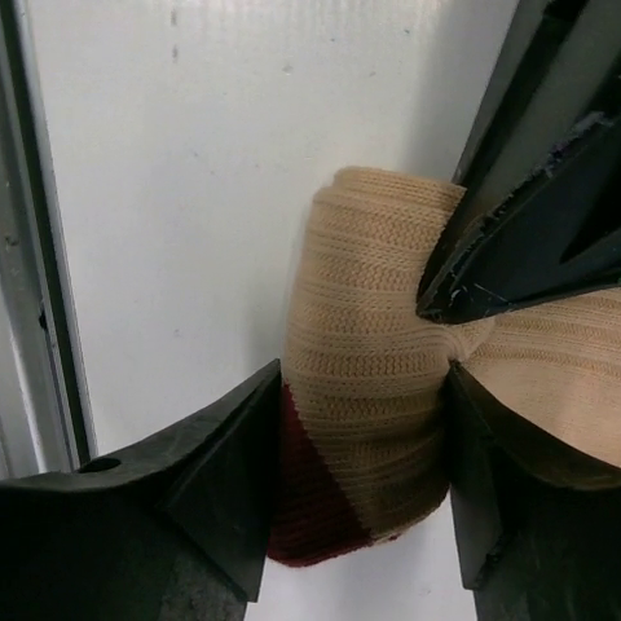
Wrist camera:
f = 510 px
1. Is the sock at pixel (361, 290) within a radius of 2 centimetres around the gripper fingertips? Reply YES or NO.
NO
